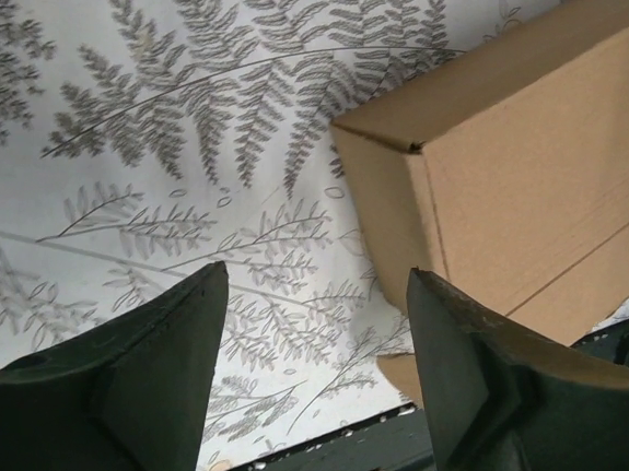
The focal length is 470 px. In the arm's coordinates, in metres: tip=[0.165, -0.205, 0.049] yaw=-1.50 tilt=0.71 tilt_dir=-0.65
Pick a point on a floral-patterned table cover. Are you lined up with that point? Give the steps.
Floral-patterned table cover: at (104, 93)
Spot straight below the gripper: (265, 237)
Offset right in the picture ≈ -0.049 m
Offset up in the picture ≈ 0.057 m
Picture right, in the arm's axes = (cos(yaw), sin(yaw)) = (cos(-1.50), sin(-1.50)) = (0.071, -0.997)
Picture up, in the arm's axes = (-sin(yaw), cos(yaw)) = (0.997, 0.071)
Move = offset right × picture right + offset up × picture up = -0.049 × (0.071, -0.997) + 0.057 × (0.997, 0.071) = (0.053, 0.053) m
Goal = tip + move = (0.165, -0.205) + (0.053, 0.053) = (0.218, -0.152) m
Distance to move = √(0.053² + 0.053²) = 0.075 m
Lined up (within 0.02 m)? 0.075 ≥ 0.02, so no
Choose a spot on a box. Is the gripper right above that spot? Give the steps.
Box: at (525, 161)
Spot straight below the gripper: (265, 237)
Offset right in the picture ≈ 0.078 m
Offset up in the picture ≈ 0.033 m
Picture right, in the arm's axes = (cos(yaw), sin(yaw)) = (cos(-1.50), sin(-1.50)) = (0.071, -0.997)
Picture up, in the arm's axes = (-sin(yaw), cos(yaw)) = (0.997, 0.071)
Move = offset right × picture right + offset up × picture up = 0.078 × (0.071, -0.997) + 0.033 × (0.997, 0.071) = (0.038, -0.075) m
Goal = tip + move = (0.165, -0.205) + (0.038, -0.075) = (0.203, -0.280) m
Distance to move = √(0.038² + (-0.075)²) = 0.084 m
Lined up (within 0.02 m)? 0.084 ≥ 0.02, so no
